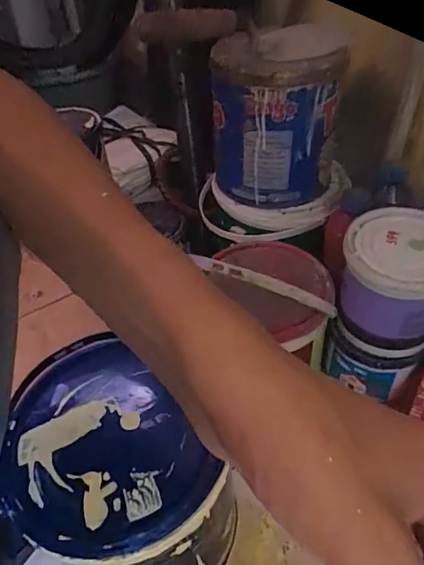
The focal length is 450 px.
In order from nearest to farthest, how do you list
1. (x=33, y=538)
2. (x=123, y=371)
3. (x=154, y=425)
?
(x=33, y=538)
(x=154, y=425)
(x=123, y=371)

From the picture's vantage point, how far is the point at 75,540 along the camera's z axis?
29.5 centimetres

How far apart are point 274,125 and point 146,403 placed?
299 millimetres

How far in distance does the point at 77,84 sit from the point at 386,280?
2.367 feet

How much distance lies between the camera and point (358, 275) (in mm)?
420

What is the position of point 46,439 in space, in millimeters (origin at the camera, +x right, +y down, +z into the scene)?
(-128, 122, 350)

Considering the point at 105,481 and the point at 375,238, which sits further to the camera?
the point at 375,238

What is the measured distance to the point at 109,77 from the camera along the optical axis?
73.6 centimetres

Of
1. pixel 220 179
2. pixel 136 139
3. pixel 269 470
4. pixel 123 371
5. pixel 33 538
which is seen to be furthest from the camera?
pixel 136 139

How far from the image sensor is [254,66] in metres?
0.437

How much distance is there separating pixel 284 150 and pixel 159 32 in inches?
6.91

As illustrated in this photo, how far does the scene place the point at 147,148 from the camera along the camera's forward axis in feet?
2.645

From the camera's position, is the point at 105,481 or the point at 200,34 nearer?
the point at 105,481

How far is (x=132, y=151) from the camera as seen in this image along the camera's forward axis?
0.820 metres

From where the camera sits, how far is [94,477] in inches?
12.76

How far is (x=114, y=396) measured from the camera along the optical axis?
37.0 centimetres

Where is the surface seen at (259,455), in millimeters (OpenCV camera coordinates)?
(15, 56, 146)

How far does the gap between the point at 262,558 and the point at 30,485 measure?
25.2 centimetres

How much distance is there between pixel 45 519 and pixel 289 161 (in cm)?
40.4

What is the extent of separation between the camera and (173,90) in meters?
0.647

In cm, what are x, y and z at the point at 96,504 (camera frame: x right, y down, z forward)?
(-8.0, 15.3, 31.1)

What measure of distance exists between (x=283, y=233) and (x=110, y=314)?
0.363 meters
